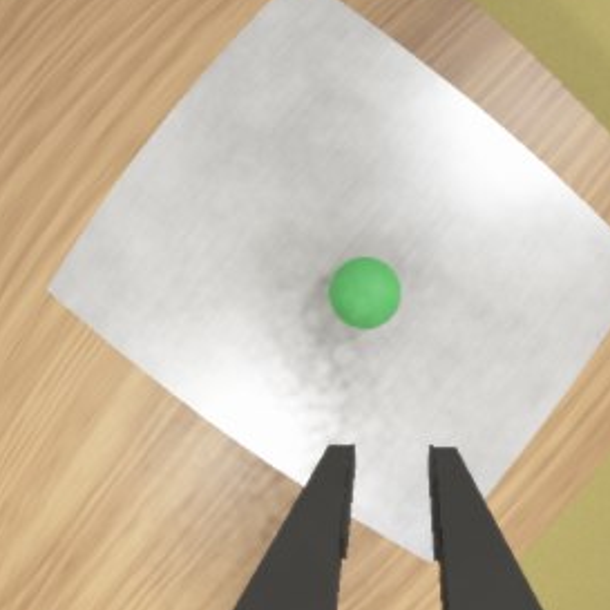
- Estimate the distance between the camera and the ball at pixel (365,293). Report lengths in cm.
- approximately 39.4 cm
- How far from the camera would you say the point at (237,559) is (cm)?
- approximately 47.2 cm
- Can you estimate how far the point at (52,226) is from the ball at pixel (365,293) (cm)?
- approximately 28.3 cm
